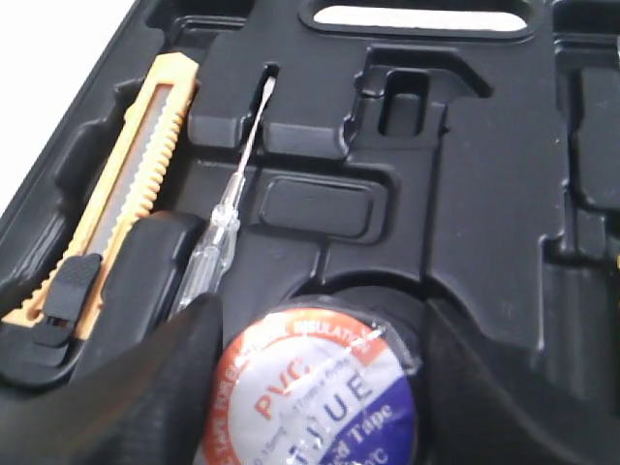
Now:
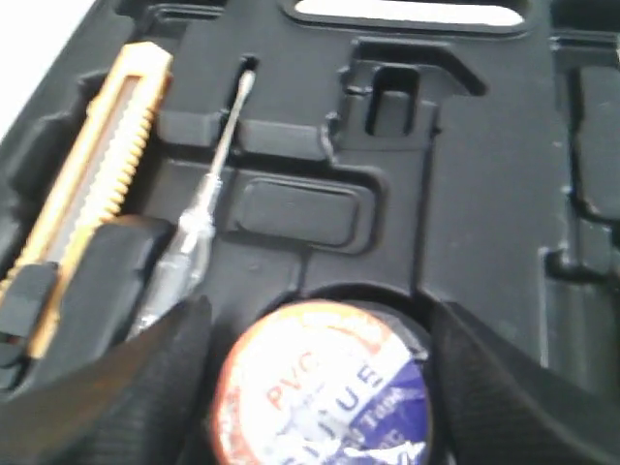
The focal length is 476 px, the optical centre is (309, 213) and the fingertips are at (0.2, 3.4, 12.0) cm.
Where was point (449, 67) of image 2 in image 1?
[457, 70]
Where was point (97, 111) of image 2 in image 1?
[132, 117]
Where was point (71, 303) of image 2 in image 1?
[112, 291]
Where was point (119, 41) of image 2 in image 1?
[152, 52]
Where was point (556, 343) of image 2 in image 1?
[552, 322]
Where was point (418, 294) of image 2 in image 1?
[427, 278]
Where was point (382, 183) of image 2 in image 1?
[394, 179]
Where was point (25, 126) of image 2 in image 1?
[68, 131]
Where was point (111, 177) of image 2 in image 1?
[146, 177]
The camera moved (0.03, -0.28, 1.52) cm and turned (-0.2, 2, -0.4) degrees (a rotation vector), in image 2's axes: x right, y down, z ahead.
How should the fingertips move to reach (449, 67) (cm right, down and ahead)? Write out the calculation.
In image 1: (457, 70)
Lens distortion: small
Without the rotation = (457, 70) rotated by (0.2, -2, 0.4) degrees = (440, 71)
Parallax in x = 440 - 449 = -9 px, too small to triangulate
Depth by eye ≈ 19.1 cm
Right of the camera = (x - centre x) × depth / focal length = (449 - 309) × 19.1 / 476 = 5.6 cm
Down from the camera = (y - centre y) × depth / focal length = (67 - 213) × 19.1 / 476 = -5.9 cm
Offset = (right, down, depth) - fingertips = (5.6, -5.9, 19.1) - (0.2, 3.4, 12.0) = (5.4, -9.3, 7.1) cm
Would the fingertips close on that exact spot? no
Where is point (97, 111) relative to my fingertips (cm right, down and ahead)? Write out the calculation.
In image 1: (132, 117)
Lens distortion: small
Without the rotation = (132, 117) rotated by (0.2, -2, 0.4) degrees = (113, 113)
Parallax in x = 113 - 97 = 16 px
Pixels from centre = 113 - 309 = -196 px
Depth = (focal length × move right - pixels from centre × move ahead) / parallax = (476 × 0.03 - (-196) × 1.52) / 16 = (14.28 - (-297.92)) / 16 = 312.2 / 16 = 19.5 cm
Right of the camera = (x - centre x) × depth / focal length = (97 - 309) × 19.5 / 476 = -8.7 cm
Down from the camera = (y - centre y) × depth / focal length = (111 - 213) × 19.5 / 476 = -4.2 cm
Offset = (right, down, depth) - fingertips = (-8.7, -4.2, 19.5) - (0.2, 3.4, 12.0) = (-8.9, -7.6, 7.5) cm
Would the fingertips close on that exact spot? no
